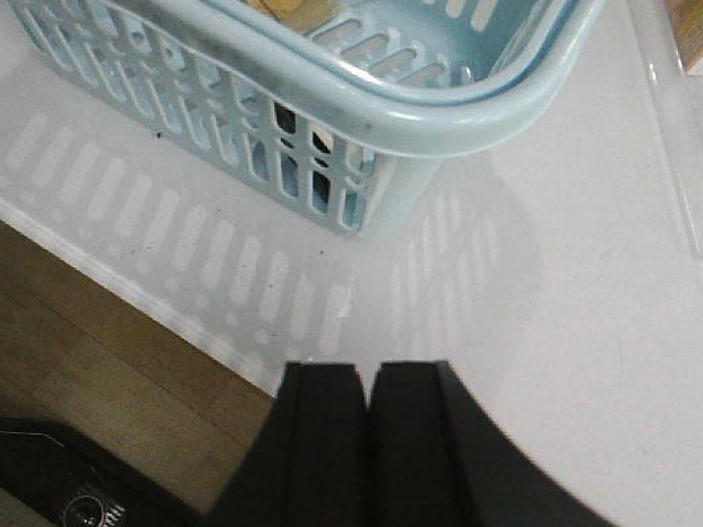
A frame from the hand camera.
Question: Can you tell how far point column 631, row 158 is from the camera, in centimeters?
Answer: 43.6

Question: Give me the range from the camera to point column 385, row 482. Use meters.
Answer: 0.085

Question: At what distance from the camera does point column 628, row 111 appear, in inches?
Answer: 17.7

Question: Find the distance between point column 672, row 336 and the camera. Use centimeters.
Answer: 39.2

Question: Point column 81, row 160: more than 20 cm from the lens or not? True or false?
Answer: true

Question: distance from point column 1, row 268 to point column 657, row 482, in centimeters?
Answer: 113.3

